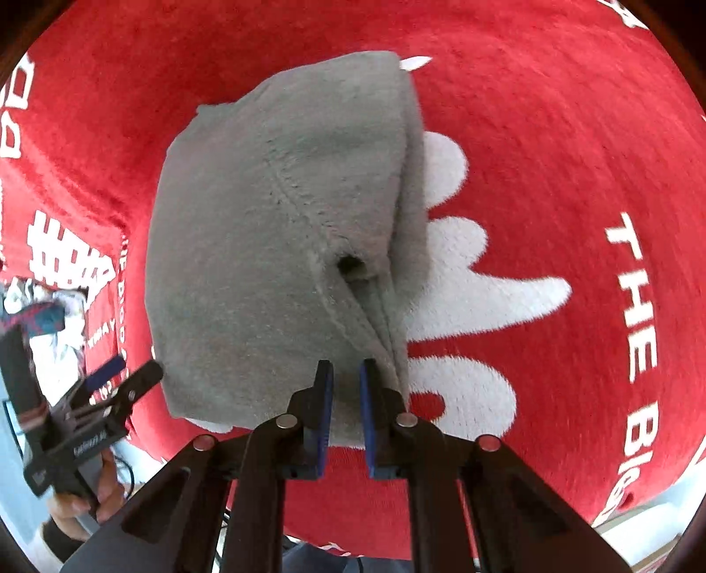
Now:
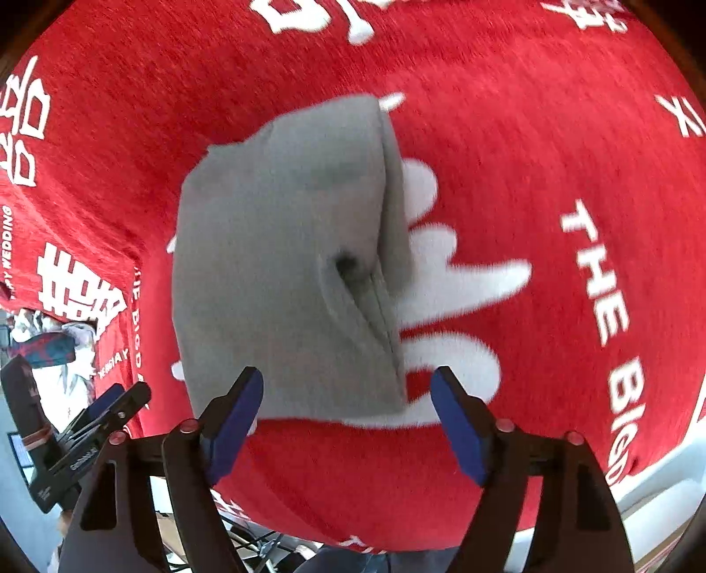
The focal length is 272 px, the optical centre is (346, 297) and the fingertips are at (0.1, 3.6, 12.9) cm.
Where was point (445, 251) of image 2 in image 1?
[470, 253]
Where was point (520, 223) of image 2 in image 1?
[560, 229]
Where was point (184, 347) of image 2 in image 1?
[156, 335]
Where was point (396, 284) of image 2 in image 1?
[407, 288]
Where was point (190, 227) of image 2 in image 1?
[170, 198]
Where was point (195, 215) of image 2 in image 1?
[177, 185]
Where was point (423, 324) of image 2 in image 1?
[436, 341]
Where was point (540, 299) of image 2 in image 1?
[573, 324]
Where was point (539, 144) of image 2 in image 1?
[584, 138]
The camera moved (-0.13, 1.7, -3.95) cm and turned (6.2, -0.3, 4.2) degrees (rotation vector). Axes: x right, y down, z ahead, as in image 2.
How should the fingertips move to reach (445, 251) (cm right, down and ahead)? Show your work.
Match in image 1: (470, 253)
Lens distortion: too large to triangulate
Estimated depth ≈ 17.8 cm
Right of the camera ≈ 6.8 cm
Down from the camera ≈ -3.2 cm
Offset = (right, down, depth) − fingertips = (6.8, -3.2, 17.8) − (0.1, 3.6, 12.9) = (6.7, -6.8, 4.9) cm
Between the fingers? no
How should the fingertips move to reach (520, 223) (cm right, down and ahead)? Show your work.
Match in image 1: (560, 229)
Lens distortion: too large to triangulate
Estimated depth ≈ 16.0 cm
Right of the camera ≈ 12.5 cm
Down from the camera ≈ -5.3 cm
Offset = (right, down, depth) − fingertips = (12.5, -5.3, 16.0) − (0.1, 3.6, 12.9) = (12.4, -8.9, 3.1) cm
Between the fingers? no
